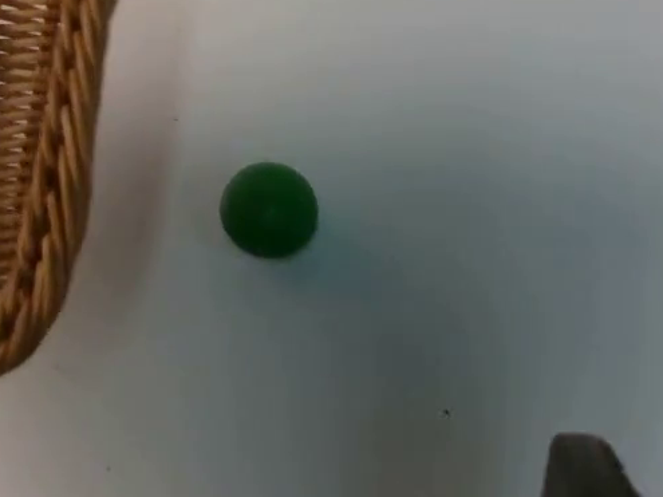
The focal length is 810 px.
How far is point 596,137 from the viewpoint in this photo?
39.1cm

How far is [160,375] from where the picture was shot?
391mm

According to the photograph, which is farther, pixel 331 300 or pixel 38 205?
pixel 331 300

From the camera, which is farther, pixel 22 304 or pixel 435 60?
pixel 435 60

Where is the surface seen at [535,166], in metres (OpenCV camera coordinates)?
(0.098, -0.039, 0.392)

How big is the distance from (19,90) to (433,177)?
0.193m

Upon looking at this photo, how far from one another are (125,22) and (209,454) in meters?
0.232

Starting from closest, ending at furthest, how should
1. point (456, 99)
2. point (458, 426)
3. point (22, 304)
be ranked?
point (22, 304) → point (458, 426) → point (456, 99)

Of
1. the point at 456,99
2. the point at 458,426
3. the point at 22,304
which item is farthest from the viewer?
the point at 456,99

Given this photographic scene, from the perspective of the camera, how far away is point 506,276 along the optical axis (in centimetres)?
38.0

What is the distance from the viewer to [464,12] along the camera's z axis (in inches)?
16.47

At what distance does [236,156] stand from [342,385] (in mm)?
128

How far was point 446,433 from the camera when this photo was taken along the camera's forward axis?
0.365m

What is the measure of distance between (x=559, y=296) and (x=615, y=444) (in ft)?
0.228

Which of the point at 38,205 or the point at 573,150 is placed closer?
the point at 38,205

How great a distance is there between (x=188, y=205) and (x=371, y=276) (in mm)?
100

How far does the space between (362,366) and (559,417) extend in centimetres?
9.1

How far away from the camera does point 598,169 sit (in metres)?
0.387

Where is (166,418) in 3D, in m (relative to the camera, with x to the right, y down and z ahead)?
(-0.077, 0.080, 0.385)

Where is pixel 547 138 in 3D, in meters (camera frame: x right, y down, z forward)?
(0.104, -0.053, 0.395)

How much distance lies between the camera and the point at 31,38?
37.7cm

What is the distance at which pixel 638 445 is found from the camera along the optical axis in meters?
0.352

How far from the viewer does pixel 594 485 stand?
0.098 meters
